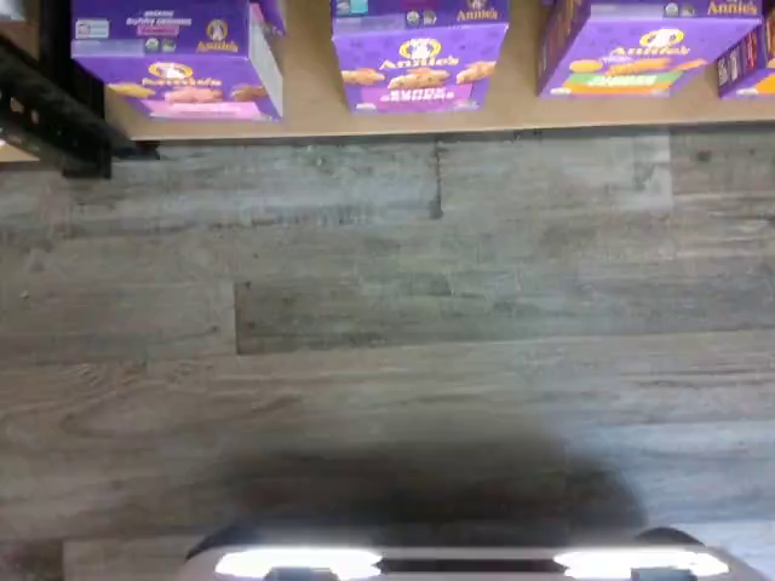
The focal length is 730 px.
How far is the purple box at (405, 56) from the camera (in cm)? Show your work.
Physical size: about 13.7 cm
Edge pixels: (338, 56), (498, 56)
Size in pixels = 498 - 338 = 160 px
Depth = focal length * physical size / size in pixels = 730 * 13.7 / 160 = 62.5 cm
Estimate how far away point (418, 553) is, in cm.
56.9
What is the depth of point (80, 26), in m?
0.57
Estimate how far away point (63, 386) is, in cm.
82.8
